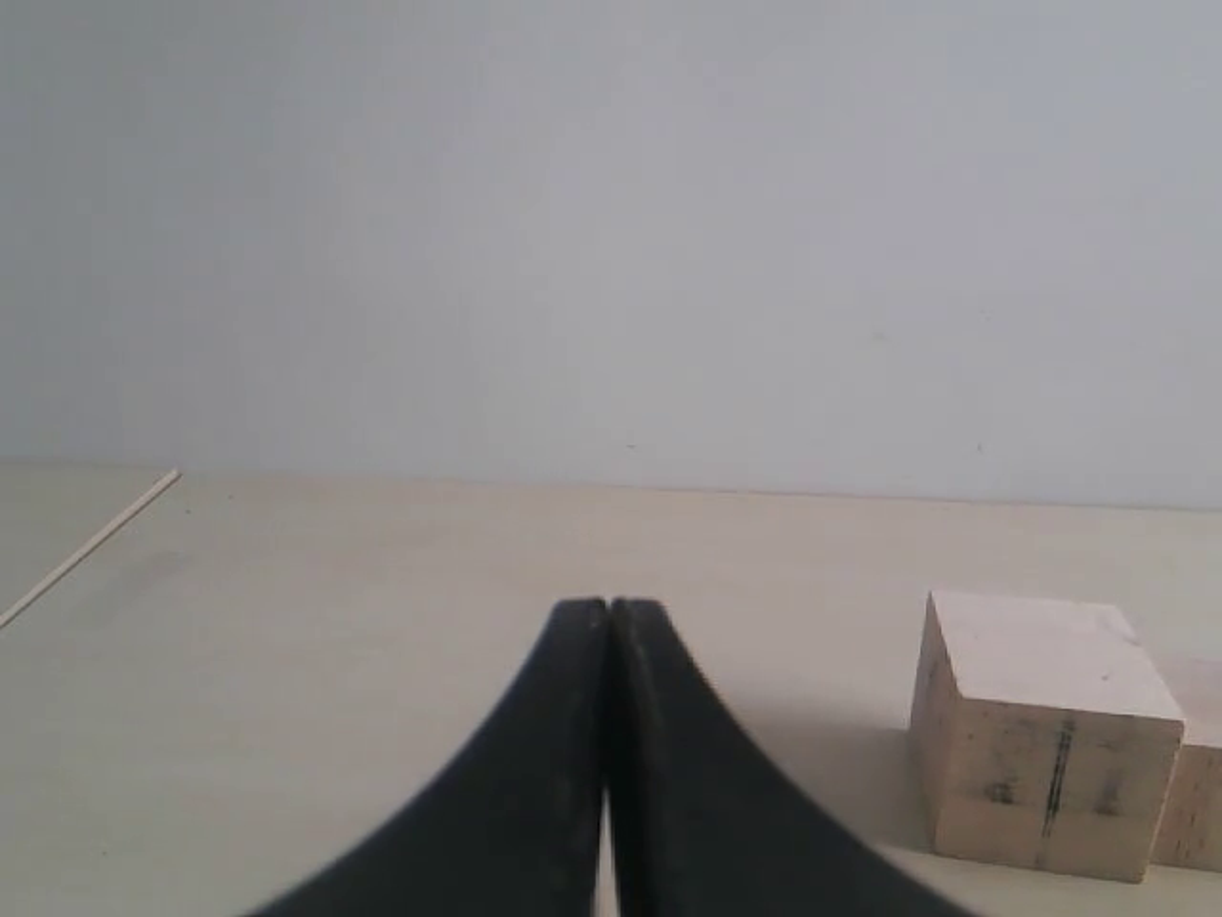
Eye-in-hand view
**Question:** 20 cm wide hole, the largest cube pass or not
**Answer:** Yep.

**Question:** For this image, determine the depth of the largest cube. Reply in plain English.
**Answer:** It's roughly 36.1 cm from the lens.

